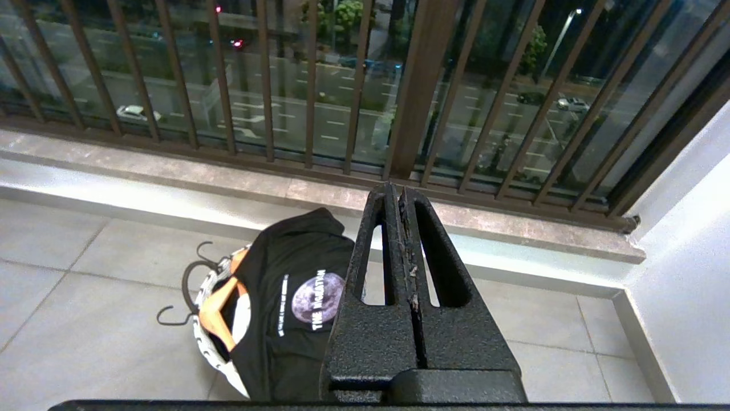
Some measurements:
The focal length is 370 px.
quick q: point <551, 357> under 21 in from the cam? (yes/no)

no

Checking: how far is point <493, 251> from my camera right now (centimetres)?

about 127.1 cm

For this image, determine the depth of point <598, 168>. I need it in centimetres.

about 110.7 cm

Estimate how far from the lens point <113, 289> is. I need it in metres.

about 1.176 m

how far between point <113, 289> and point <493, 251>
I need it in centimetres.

about 125.4 cm

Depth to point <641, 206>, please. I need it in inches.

about 46.2 in

